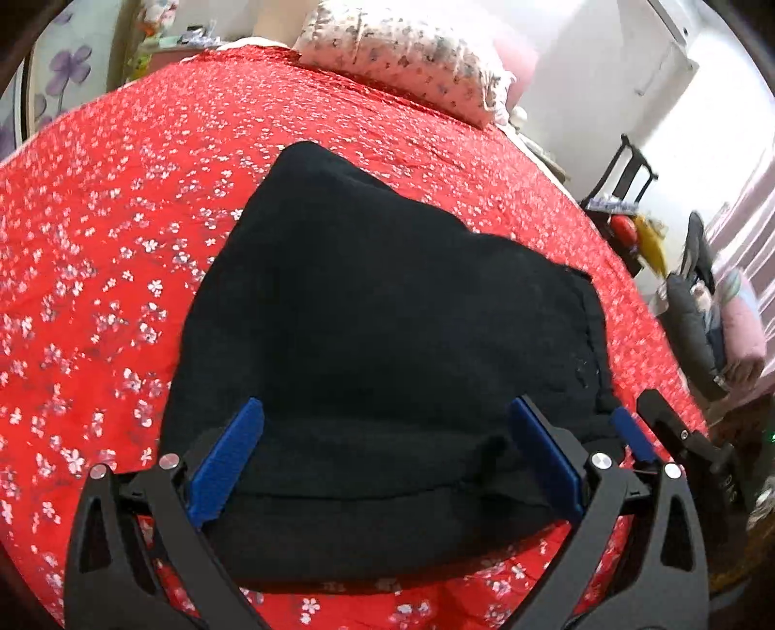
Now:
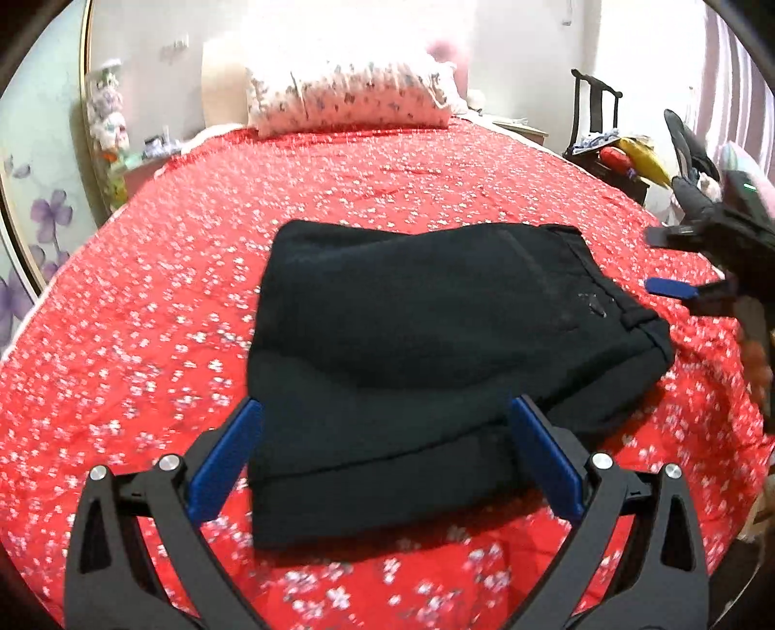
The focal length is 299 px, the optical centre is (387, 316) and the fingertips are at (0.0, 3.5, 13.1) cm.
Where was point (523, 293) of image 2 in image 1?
[523, 330]
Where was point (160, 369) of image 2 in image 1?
[94, 270]
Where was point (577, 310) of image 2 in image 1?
[565, 371]
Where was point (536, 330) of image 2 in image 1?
[525, 379]
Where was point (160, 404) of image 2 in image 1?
[80, 315]
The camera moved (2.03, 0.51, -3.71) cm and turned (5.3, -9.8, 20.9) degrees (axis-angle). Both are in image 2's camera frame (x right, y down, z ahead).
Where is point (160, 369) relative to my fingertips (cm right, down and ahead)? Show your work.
In image 1: (94, 270)
Lens distortion: too large to triangulate
Depth by eye: about 18.2 cm
Right of the camera: about -17.8 cm
Down from the camera: about 4.1 cm
From the fingertips = (right, down, depth) - fingertips = (-17.8, 4.1, 18.2) - (0.0, 3.5, 13.1) = (-17.8, 0.6, 5.1) cm
Would the fingertips close on that exact spot? no
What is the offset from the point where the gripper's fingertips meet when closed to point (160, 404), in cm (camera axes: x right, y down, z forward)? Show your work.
In image 1: (80, 315)
Lens distortion: too large to triangulate
Depth by eye: about 15.9 cm
Right of the camera: about -16.0 cm
Down from the camera: about 6.2 cm
From the fingertips = (right, down, depth) - fingertips = (-16.0, 6.2, 15.9) - (0.0, 3.5, 13.1) = (-16.0, 2.7, 2.8) cm
Would the fingertips close on that exact spot? no
